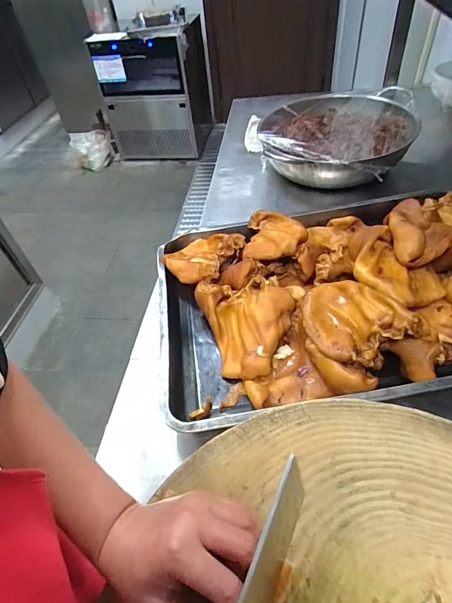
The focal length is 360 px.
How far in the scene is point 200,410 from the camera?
47.5 cm

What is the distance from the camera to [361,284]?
495 millimetres

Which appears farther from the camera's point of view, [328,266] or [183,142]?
[183,142]

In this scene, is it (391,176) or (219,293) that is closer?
(219,293)

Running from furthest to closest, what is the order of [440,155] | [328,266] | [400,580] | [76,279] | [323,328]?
[76,279] → [440,155] → [328,266] → [323,328] → [400,580]

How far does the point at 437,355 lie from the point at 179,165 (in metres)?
2.614

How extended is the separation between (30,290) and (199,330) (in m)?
1.399

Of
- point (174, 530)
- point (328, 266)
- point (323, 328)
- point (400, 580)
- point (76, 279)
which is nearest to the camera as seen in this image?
point (174, 530)

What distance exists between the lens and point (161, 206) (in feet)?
7.759

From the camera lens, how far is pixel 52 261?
2.088m

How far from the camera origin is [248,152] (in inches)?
39.26

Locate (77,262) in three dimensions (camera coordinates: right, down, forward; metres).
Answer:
(-0.861, -0.226, 2.069)

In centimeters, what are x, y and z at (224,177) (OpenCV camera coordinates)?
(-0.4, -32.3, 93.4)

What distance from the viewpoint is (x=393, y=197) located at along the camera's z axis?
2.279ft

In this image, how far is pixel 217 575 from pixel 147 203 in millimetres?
2410

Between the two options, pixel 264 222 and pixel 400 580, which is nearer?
pixel 400 580

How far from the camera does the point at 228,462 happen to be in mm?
367

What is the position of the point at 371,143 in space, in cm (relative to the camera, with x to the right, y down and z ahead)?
(33.6, -36.3, 82.2)

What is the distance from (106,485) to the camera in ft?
1.006

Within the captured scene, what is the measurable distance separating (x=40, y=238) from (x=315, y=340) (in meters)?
2.262

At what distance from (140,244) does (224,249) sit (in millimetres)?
1560

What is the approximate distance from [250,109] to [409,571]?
122.4 centimetres

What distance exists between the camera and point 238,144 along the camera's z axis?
3.366 ft
